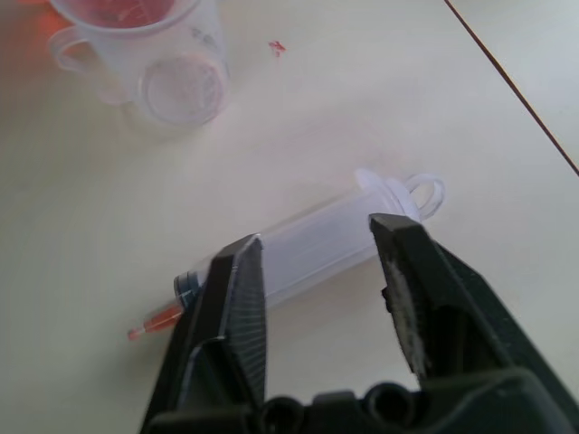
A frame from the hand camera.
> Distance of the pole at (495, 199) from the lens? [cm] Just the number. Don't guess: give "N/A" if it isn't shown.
N/A
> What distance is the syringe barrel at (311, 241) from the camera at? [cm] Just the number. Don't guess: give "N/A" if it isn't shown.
18.0
